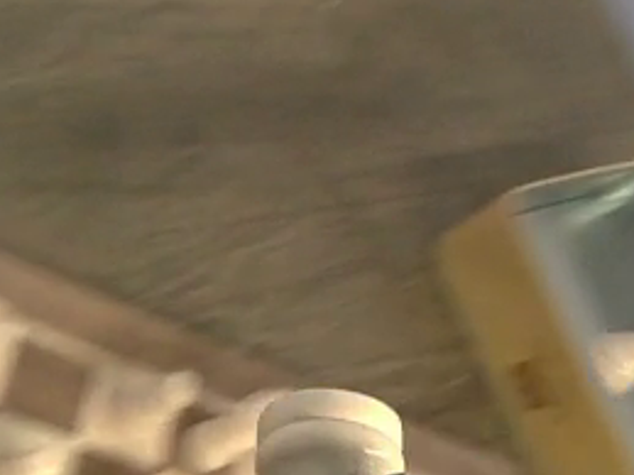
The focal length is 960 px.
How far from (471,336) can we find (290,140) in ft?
0.449

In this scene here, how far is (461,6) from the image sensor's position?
631 millimetres

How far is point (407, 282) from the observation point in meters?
0.489

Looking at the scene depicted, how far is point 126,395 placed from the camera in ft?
1.136

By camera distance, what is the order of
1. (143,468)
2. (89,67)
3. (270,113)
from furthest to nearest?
1. (270,113)
2. (89,67)
3. (143,468)

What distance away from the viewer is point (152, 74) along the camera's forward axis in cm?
45.2

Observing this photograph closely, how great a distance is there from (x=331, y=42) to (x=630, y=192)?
0.717ft

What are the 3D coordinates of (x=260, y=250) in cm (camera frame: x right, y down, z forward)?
(-2.6, 0.6, 44.4)

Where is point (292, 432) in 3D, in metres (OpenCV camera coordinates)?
(-0.003, 0.021, 0.103)

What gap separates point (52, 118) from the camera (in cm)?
40.9

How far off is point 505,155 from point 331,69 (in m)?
0.129

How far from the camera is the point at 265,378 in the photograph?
15.07 inches

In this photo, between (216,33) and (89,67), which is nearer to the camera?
(89,67)

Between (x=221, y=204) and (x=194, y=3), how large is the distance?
0.383 ft

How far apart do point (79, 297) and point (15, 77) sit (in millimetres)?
114

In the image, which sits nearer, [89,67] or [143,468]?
[143,468]

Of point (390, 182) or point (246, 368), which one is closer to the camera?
point (246, 368)

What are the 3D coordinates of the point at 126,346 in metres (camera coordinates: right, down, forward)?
(-0.070, 0.040, 0.355)

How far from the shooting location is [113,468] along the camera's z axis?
332 mm

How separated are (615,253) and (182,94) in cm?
30.3

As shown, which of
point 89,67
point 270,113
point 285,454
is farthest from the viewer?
point 270,113

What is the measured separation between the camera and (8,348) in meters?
0.328

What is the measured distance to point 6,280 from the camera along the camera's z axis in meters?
0.339
